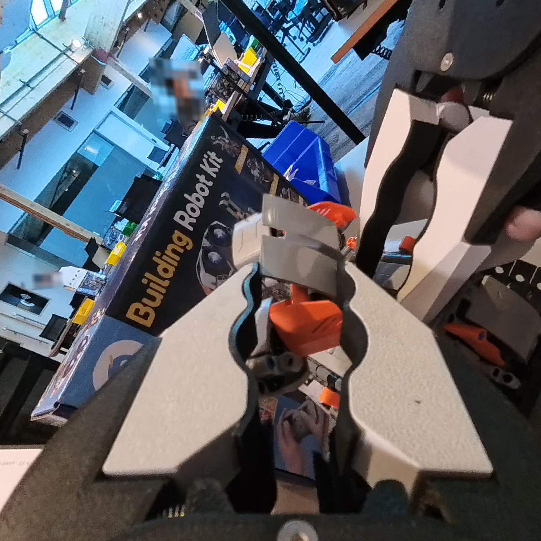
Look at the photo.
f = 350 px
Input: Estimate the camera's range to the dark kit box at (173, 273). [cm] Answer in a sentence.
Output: The dark kit box at (173, 273) has a depth from the camera of 28.5 cm.
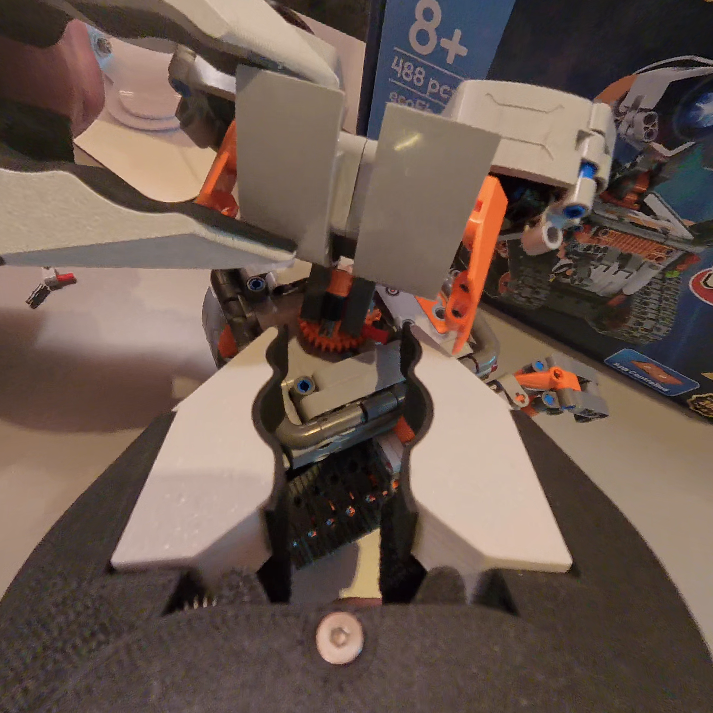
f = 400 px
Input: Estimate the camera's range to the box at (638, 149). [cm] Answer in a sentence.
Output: The box at (638, 149) has a depth from the camera of 18.8 cm.
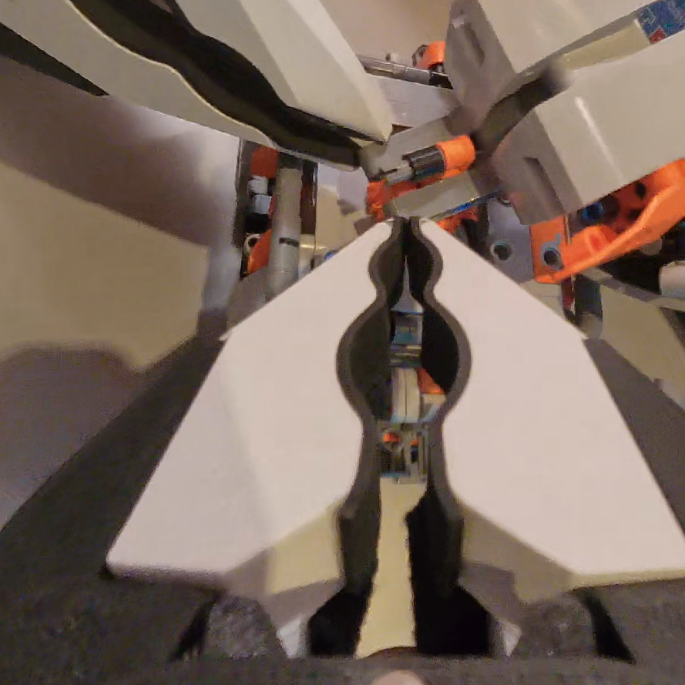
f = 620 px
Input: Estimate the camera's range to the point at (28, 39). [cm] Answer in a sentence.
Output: The point at (28, 39) has a depth from the camera of 15.2 cm.
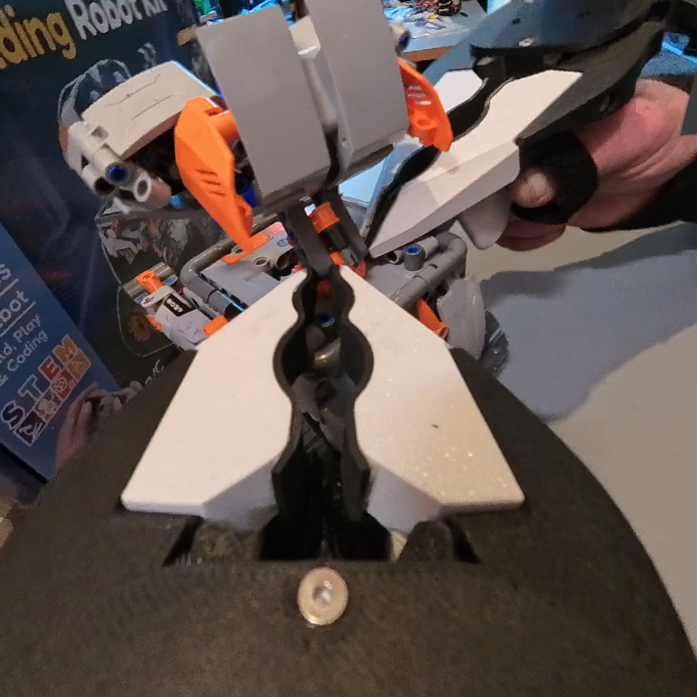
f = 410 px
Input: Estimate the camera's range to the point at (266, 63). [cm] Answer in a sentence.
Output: The point at (266, 63) has a depth from the camera of 9.7 cm.
